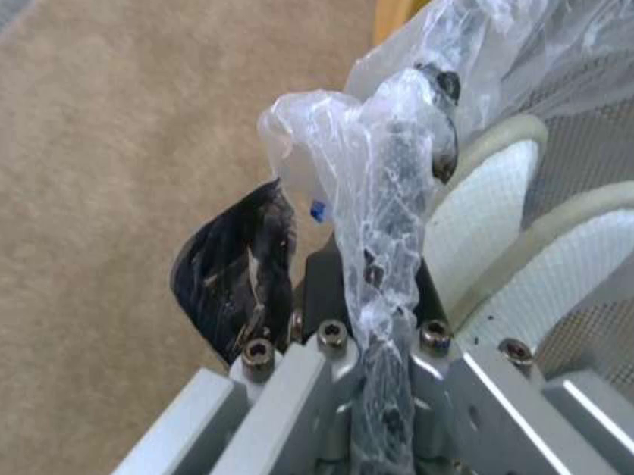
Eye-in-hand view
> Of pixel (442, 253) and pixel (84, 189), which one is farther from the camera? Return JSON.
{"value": "pixel (84, 189)"}
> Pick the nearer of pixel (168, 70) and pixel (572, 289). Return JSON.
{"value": "pixel (572, 289)"}
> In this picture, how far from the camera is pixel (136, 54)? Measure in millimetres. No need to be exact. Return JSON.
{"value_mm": 552}
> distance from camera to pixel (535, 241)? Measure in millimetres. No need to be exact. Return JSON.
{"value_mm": 138}
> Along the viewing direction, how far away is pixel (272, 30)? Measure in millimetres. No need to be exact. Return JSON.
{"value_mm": 637}
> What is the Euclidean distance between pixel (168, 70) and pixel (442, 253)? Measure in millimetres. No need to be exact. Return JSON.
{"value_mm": 522}
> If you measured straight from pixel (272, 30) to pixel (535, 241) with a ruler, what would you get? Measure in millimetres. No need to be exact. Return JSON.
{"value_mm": 587}
